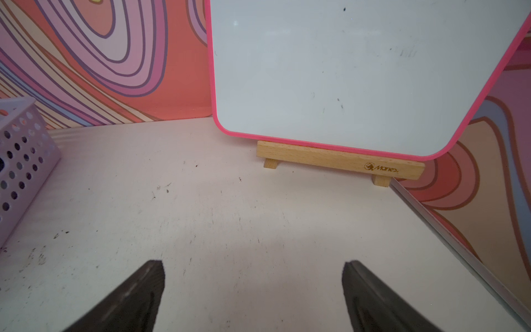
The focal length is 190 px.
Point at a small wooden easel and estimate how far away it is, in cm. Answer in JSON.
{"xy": [386, 168], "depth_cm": 22.8}
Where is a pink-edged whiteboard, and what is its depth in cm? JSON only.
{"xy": [371, 77], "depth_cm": 19.4}
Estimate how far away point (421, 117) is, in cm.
20.5
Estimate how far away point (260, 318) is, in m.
0.15
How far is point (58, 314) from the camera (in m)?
0.15
